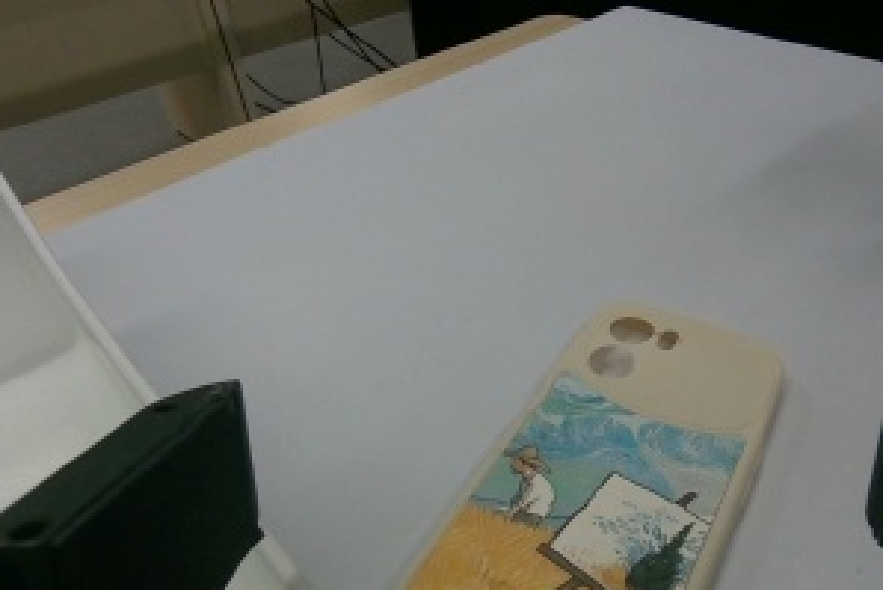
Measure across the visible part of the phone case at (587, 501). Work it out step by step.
True size ≈ 8.6 cm
Endpoints: (488, 457), (718, 560)
Size in pixels = sqrt((718 - 488)^2 + (560 - 457)^2) = 252 px
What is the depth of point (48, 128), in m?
2.02
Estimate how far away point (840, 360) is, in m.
0.28
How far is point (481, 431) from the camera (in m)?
0.25
